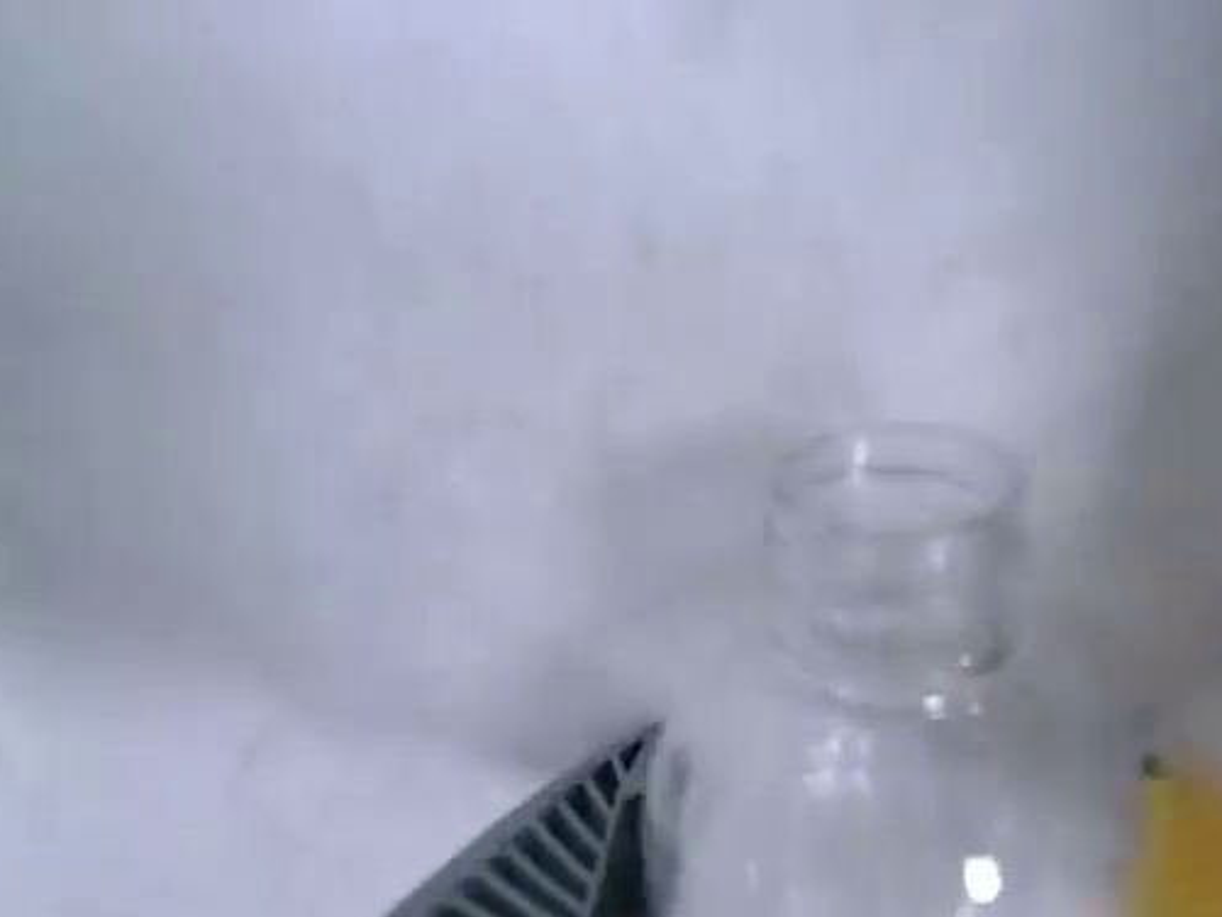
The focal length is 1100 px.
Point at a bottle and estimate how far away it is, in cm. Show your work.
Pixel: (842, 840)
Edge pixels: (647, 797), (1018, 797)
Size in the image = 1018 - 647 = 371 px
Actual size ≈ 3.6 cm
Distance from the camera = focal length × actual size / size in the image = 1100 × 3.6 / 371 = 10.7 cm
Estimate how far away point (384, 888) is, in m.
0.130
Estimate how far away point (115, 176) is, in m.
0.089
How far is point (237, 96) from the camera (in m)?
0.086
